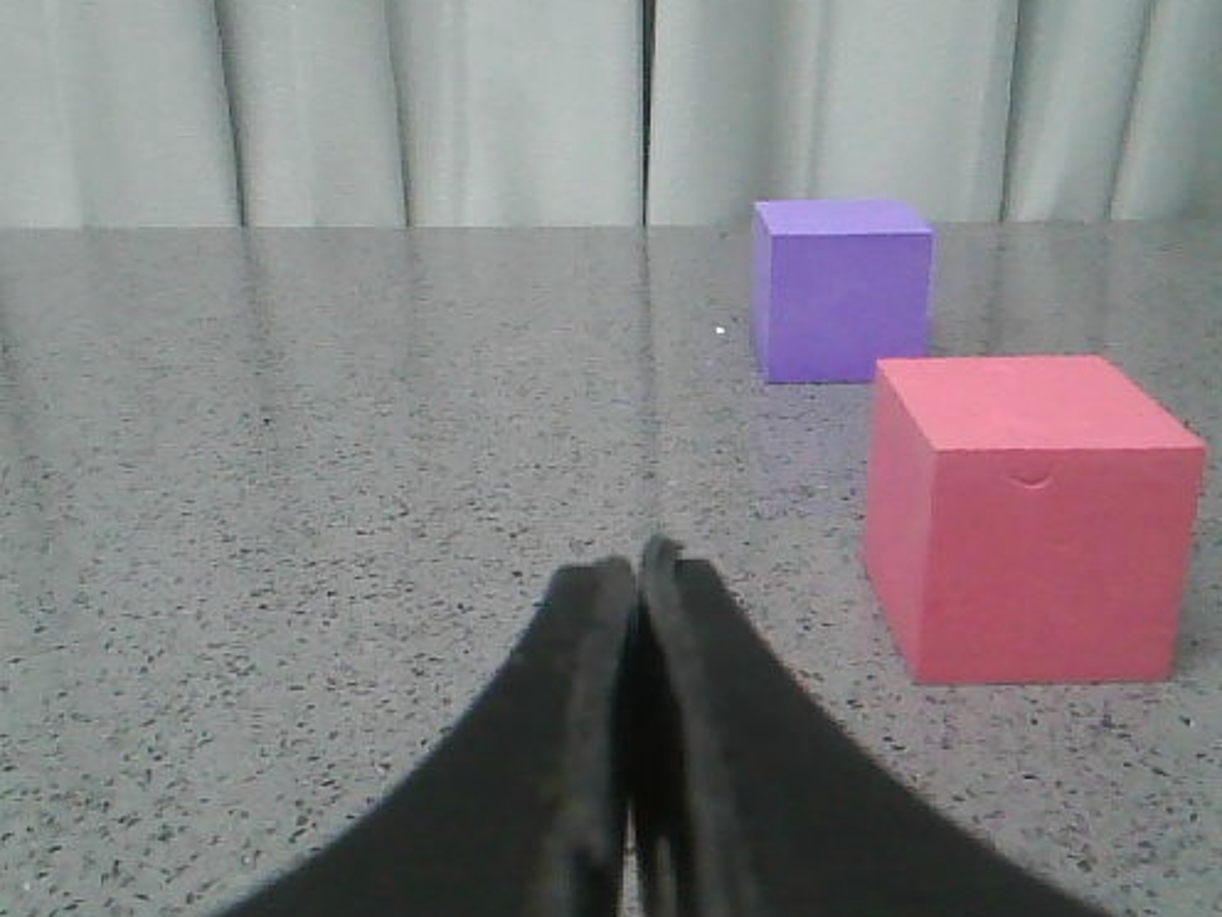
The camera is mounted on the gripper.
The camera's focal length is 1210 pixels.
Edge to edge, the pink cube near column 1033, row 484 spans 7.9 centimeters.
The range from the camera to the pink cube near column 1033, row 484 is 26.6 centimeters.
